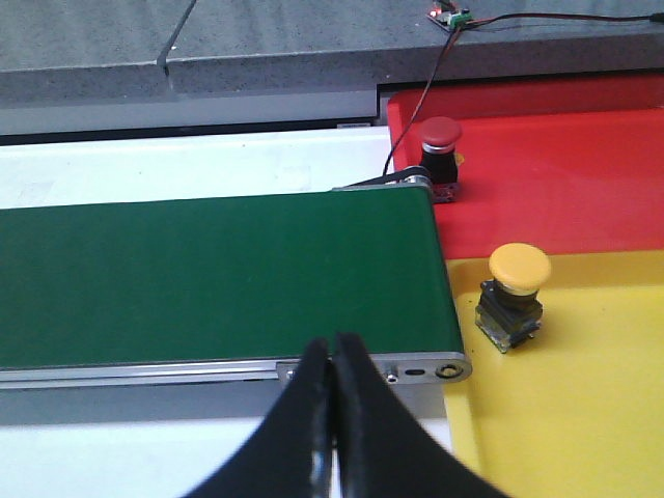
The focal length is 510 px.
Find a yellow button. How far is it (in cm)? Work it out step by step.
Position in the image: (520, 265)
Opposite edges: (499, 247), (540, 285)
Apparent span = √((540 − 499)² + (285 − 247)²) = 56 px
Real span ≈ 3.5 cm
Distance from the camera = focal length × real span / apparent span = 510 × 3.5 / 56 = 31.9 cm
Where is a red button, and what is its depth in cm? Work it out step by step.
Position in the image: (439, 132)
Opposite edges: (419, 131), (461, 131)
Apparent span = 461 − 419 = 42 px
Real span ≈ 3.5 cm
Distance from the camera = focal length × real span / apparent span = 510 × 3.5 / 42 = 42.5 cm
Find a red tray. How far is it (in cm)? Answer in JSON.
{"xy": [561, 173], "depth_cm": 50.1}
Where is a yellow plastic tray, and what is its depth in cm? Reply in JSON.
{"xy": [556, 417], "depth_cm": 33.1}
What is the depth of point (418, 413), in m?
0.35
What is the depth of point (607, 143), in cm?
52.8
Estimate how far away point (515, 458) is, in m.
0.32
